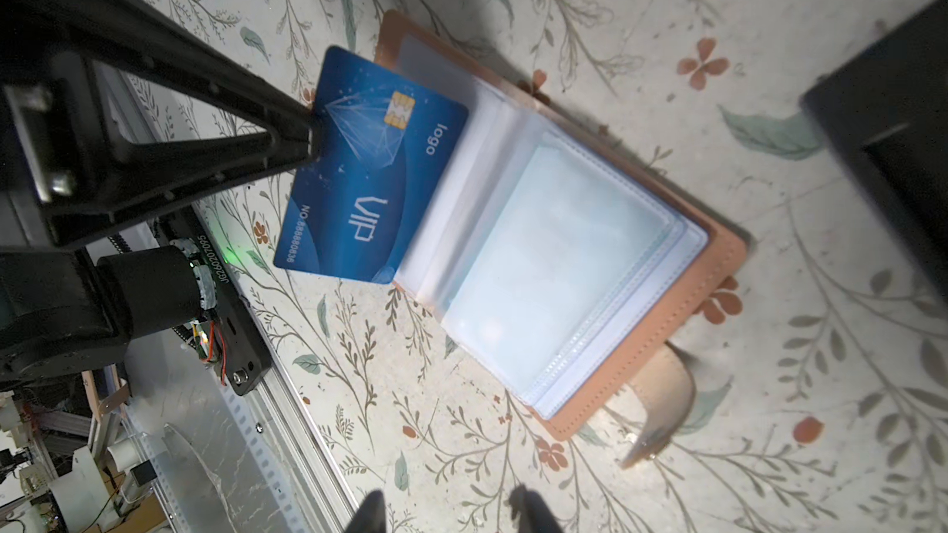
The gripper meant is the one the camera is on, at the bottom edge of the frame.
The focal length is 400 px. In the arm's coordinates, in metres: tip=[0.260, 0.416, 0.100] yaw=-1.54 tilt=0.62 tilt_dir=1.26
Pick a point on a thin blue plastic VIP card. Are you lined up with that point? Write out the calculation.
Thin blue plastic VIP card: at (363, 191)
Going straight down, the gripper lands at: (572, 379)
Offset right in the image ~ -0.070 m
Offset up in the image ~ 0.068 m
Image right, in the arm's axes = (cos(yaw), sin(yaw)) = (cos(-1.54), sin(-1.54)) = (0.031, -1.000)
Image up, in the arm's axes = (-sin(yaw), cos(yaw)) = (1.000, 0.031)
Move = offset right * image right + offset up * image up = -0.070 * (0.031, -1.000) + 0.068 * (1.000, 0.031) = (0.066, 0.072) m
Target = tip + move = (0.260, 0.416) + (0.066, 0.072) = (0.326, 0.488) m
Distance to move = sqrt(0.066**2 + 0.072**2) = 0.098 m
Lined up (within 0.02 m)? 0.098 >= 0.02, so no
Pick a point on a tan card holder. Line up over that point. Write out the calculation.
Tan card holder: at (413, 52)
Going straight down, the gripper lands at: (572, 379)
Offset right in the image ~ -0.082 m
Offset up in the image ~ 0.123 m
Image right, in the arm's axes = (cos(yaw), sin(yaw)) = (cos(-1.54), sin(-1.54)) = (0.031, -1.000)
Image up, in the arm's axes = (-sin(yaw), cos(yaw)) = (1.000, 0.031)
Move = offset right * image right + offset up * image up = -0.082 * (0.031, -1.000) + 0.123 * (1.000, 0.031) = (0.120, 0.086) m
Target = tip + move = (0.260, 0.416) + (0.120, 0.086) = (0.380, 0.502) m
Distance to move = sqrt(0.120**2 + 0.086**2) = 0.148 m
Lined up before moving (within 0.02 m)? 0.148 >= 0.02, so no
